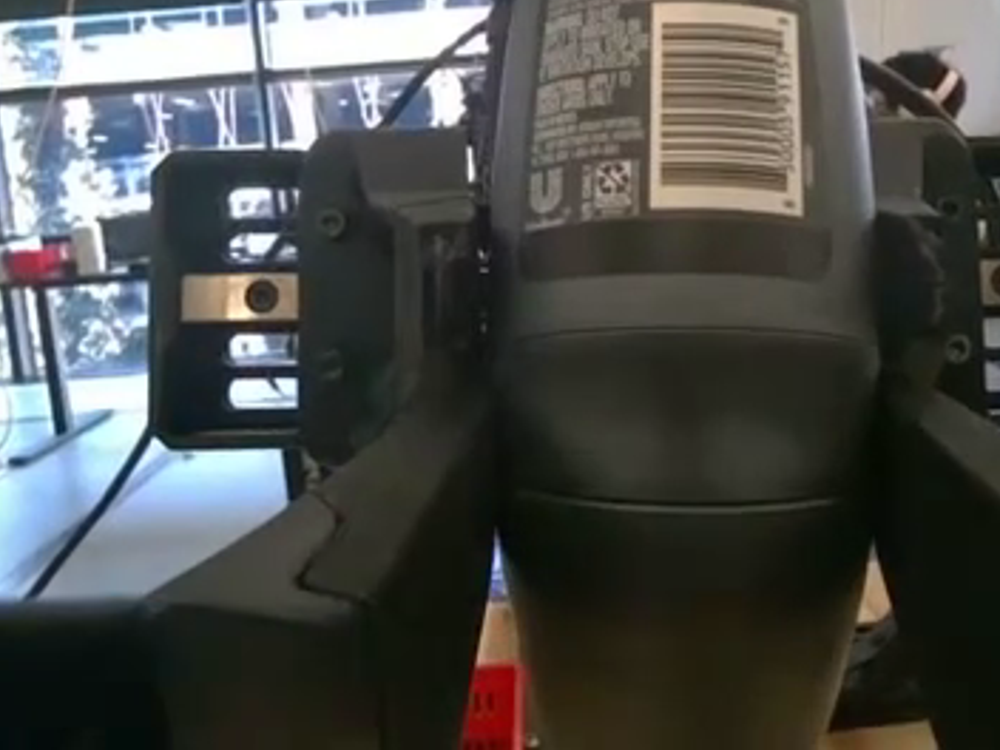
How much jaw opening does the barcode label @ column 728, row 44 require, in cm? I'd say 1.6 cm.
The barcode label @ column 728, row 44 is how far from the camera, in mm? The barcode label @ column 728, row 44 sits about 96 mm away.
